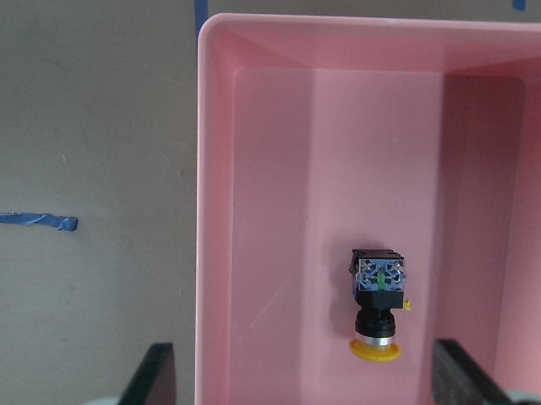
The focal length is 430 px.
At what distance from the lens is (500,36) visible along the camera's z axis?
0.749 ft

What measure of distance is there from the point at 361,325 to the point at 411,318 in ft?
0.178

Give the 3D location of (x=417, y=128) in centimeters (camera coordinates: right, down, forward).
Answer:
(10.9, -5.6, 31.8)

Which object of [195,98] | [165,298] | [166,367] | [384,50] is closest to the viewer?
[166,367]

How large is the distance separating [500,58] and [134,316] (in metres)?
0.321

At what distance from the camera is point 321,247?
0.331m

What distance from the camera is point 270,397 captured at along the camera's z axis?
0.348 metres

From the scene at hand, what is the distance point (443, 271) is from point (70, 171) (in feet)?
0.976

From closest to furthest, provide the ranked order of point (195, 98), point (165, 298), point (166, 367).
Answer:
point (166, 367)
point (195, 98)
point (165, 298)

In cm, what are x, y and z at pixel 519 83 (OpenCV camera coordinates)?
(18.4, -8.8, 31.5)

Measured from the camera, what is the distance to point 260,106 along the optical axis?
0.315 metres

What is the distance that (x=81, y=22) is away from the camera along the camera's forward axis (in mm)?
309

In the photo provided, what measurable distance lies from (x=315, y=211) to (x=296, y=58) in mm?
113

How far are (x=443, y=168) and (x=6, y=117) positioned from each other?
1.085 feet

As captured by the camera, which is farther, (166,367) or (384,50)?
(384,50)

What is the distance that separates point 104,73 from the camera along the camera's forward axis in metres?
0.314

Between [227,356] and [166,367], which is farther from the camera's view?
[227,356]

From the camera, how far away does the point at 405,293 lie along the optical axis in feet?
1.105

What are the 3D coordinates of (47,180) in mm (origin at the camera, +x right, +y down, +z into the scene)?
(-171, -17, 326)

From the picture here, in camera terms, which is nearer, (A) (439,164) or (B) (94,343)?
(A) (439,164)

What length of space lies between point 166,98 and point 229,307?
0.167 m

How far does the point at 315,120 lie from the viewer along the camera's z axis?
0.317 metres

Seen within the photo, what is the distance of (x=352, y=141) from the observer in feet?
1.049
